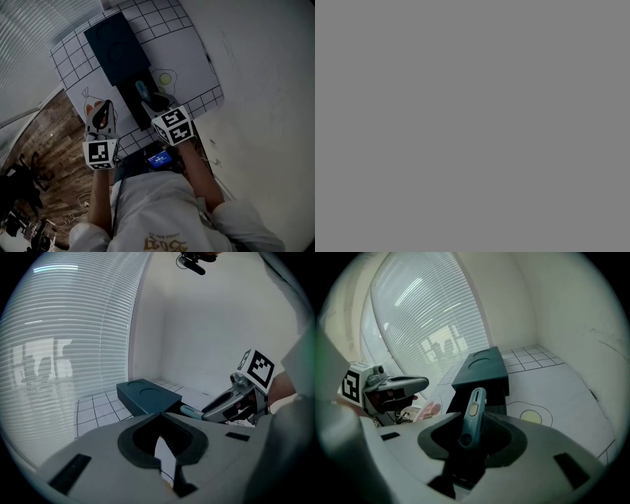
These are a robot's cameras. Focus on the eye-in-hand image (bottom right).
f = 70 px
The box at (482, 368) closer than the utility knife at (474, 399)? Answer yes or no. no
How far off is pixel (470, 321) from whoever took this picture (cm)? 37.7
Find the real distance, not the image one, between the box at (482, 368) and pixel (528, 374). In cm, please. 15.7
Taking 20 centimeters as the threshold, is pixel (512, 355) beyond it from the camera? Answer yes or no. yes
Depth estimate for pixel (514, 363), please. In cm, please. 28.3
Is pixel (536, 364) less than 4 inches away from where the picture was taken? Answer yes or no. no
